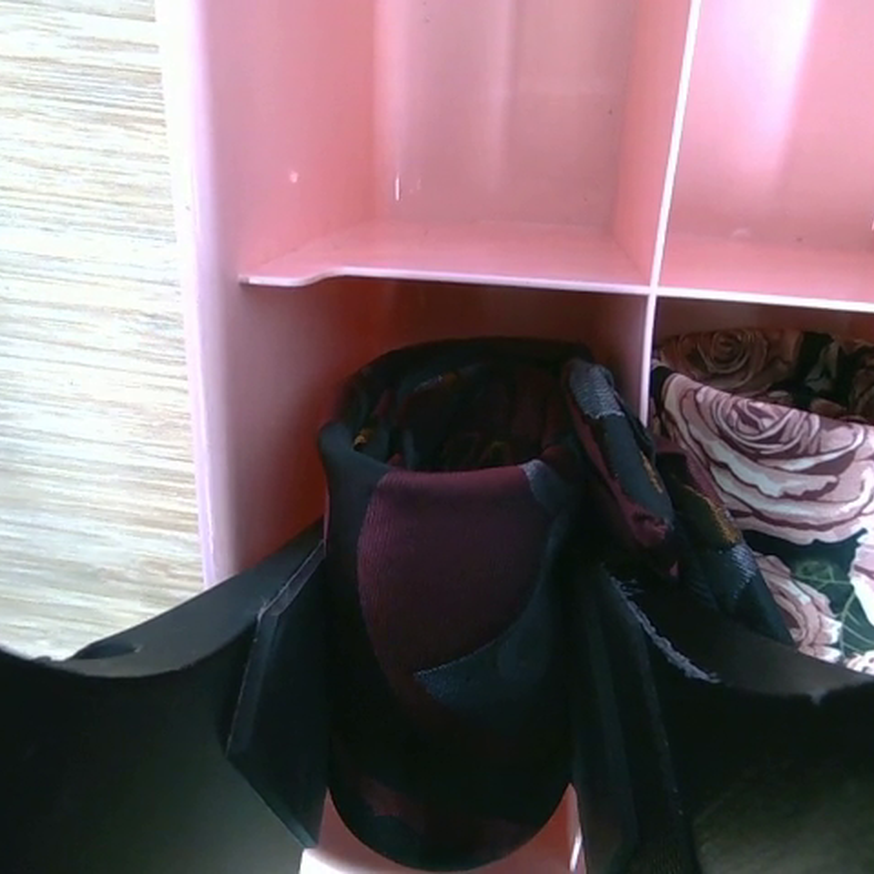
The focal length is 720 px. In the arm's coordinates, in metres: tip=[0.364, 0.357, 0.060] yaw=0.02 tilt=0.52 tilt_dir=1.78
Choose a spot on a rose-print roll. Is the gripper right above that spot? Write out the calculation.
Rose-print roll: at (863, 468)
Going straight down, the gripper lands at: (450, 522)
Offset right in the image: about 0.061 m
Offset up in the image: about 0.033 m
Image right, in the arm's axes = (cos(yaw), sin(yaw)) = (cos(0.02), sin(0.02)) = (1.000, 0.020)
Image up, in the arm's axes = (-sin(yaw), cos(yaw)) = (-0.020, 1.000)
Move = offset right * image right + offset up * image up = 0.061 * (1.000, 0.020) + 0.033 * (-0.020, 1.000) = (0.060, 0.034) m
New position = tip + move = (0.364, 0.357) + (0.060, 0.034) = (0.424, 0.391) m
Distance to move = sqrt(0.060^2 + 0.034^2) = 0.069 m
Lined up (within 0.02 m)? 0.069 >= 0.02, so no
